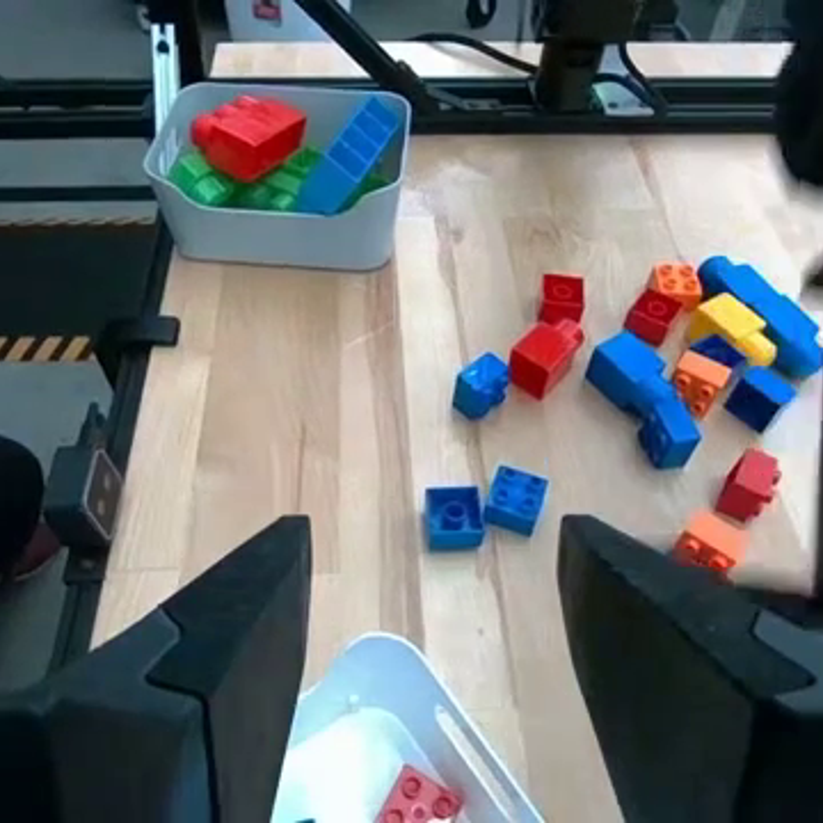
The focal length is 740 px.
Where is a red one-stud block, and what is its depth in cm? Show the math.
Pixel: (540, 355)
Opposite edges: (516, 383), (575, 323)
Span in pixels = √((575 − 516)² + (383 − 323)²) = 84 px
Real span ≈ 6.1 cm
Distance from the camera = focal length × real span / span in pixels = 740 × 6.1 / 84 = 53.7 cm
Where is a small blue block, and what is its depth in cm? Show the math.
Pixel: (515, 492)
Opposite edges: (506, 526), (524, 472)
Span in pixels = √((524 − 506)² + (526 − 472)²) = 57 px
Real span ≈ 3.5 cm
Distance from the camera = focal length × real span / span in pixels = 740 × 3.5 / 57 = 45.4 cm
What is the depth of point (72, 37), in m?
2.557
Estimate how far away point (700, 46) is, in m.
0.809
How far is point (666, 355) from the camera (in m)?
0.544
